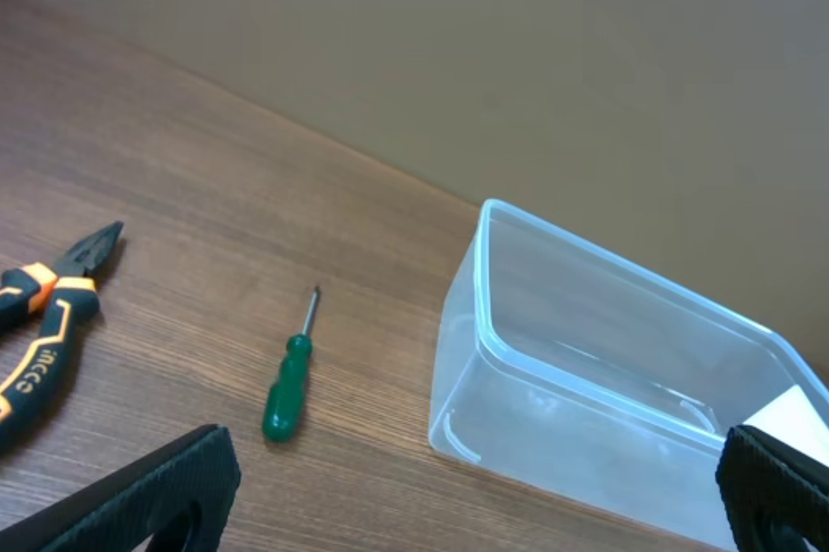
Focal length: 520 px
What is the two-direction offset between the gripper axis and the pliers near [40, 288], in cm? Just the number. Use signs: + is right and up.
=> (-22.1, -4.8)
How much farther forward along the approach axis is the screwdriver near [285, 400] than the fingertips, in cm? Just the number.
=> 14.1
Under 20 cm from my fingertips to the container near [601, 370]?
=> no
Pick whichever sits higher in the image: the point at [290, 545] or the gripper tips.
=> the gripper tips
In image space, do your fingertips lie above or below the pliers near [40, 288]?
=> below
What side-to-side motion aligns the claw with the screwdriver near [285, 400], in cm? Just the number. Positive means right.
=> -10.4
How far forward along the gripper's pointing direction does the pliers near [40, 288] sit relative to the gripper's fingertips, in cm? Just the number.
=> 15.2
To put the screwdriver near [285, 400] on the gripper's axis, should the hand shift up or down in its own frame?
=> down
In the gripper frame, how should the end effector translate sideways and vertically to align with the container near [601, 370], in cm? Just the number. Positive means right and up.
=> (10.3, -20.4)
